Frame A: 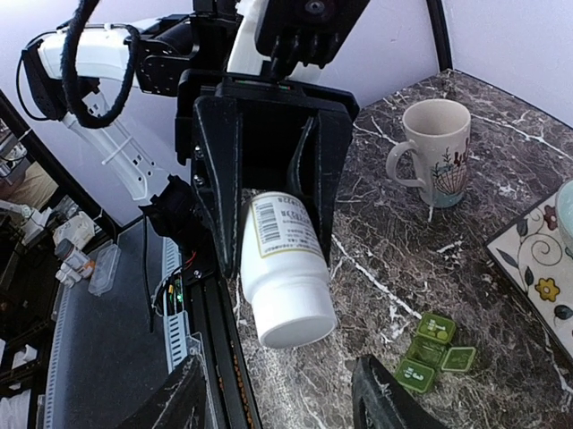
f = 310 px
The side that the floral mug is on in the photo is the right.
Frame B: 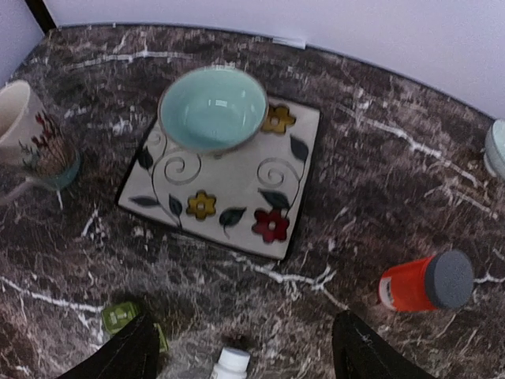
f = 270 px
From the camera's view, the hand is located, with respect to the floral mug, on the right.
